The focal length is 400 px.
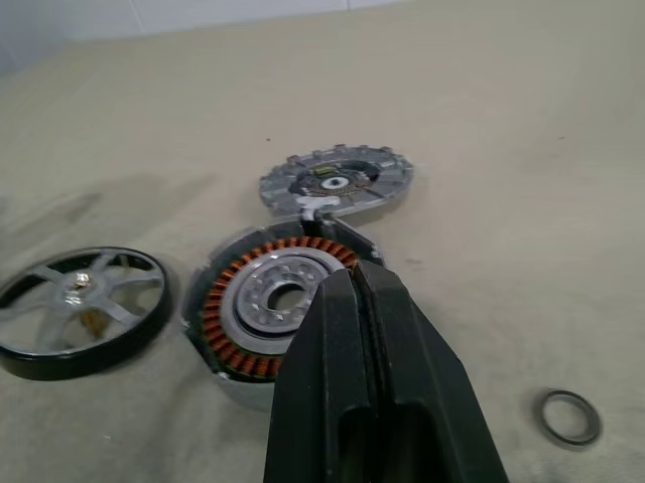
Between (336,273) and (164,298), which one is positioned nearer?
(336,273)

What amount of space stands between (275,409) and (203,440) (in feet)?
0.263

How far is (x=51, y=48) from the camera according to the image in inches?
34.14

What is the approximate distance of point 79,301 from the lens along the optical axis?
6.43 inches

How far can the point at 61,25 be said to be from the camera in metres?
0.839

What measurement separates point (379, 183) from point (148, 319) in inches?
4.87

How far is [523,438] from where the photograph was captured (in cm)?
11.1

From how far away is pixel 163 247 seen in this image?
206 millimetres

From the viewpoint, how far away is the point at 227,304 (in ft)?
0.470

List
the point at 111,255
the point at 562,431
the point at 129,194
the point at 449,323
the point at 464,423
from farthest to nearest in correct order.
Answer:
the point at 129,194 > the point at 111,255 > the point at 449,323 > the point at 562,431 > the point at 464,423

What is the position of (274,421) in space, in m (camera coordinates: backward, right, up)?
(-0.060, -0.007, -0.027)

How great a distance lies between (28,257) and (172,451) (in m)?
0.163

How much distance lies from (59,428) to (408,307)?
0.445 feet

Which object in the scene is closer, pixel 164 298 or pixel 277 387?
pixel 277 387

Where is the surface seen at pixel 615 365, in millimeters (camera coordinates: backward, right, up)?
(-121, 91, -38)

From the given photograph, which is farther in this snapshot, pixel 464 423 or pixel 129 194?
pixel 129 194

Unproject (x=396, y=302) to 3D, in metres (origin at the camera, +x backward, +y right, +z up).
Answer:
(-0.074, 0.015, -0.011)

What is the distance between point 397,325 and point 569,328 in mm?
97

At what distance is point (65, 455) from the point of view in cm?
12.9

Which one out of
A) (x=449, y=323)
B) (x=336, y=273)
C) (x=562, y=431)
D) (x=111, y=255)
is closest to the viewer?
(x=336, y=273)

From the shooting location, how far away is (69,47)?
80.9cm

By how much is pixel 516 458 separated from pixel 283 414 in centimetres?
8.3

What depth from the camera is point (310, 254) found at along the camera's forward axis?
0.517 feet
